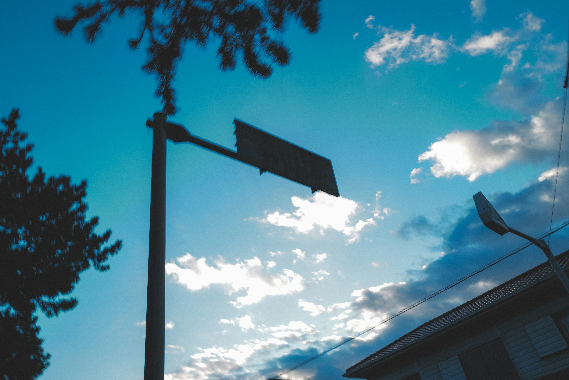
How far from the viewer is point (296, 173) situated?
14.3 feet

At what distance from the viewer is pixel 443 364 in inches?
626

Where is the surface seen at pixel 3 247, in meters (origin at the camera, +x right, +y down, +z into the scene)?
(-9.43, 1.94, 11.48)

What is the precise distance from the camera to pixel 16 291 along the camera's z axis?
11.9m

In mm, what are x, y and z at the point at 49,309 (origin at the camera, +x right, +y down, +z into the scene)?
(-8799, 4456, 12805)

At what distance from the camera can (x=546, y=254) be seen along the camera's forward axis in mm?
9297

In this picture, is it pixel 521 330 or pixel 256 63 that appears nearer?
pixel 256 63

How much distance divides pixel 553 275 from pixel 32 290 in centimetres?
1910

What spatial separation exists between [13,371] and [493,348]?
18.3 m

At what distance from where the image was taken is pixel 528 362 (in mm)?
13477

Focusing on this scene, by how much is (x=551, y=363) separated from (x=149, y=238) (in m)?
16.1

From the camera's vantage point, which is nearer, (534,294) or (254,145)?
(254,145)

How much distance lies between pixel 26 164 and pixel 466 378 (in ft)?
66.1

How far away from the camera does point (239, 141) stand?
4035 millimetres

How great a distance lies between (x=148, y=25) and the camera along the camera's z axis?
193 inches

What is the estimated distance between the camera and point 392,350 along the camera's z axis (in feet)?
58.1

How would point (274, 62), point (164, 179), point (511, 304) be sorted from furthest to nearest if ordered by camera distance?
point (511, 304) → point (274, 62) → point (164, 179)

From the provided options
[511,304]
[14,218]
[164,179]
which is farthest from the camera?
[511,304]

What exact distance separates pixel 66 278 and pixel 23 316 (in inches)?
73.8

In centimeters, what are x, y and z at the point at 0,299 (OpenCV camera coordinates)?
(-971, 375, 1173)

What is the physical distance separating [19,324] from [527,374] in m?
19.0

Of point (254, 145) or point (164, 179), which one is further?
point (254, 145)

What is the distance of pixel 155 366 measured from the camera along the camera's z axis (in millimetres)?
2359
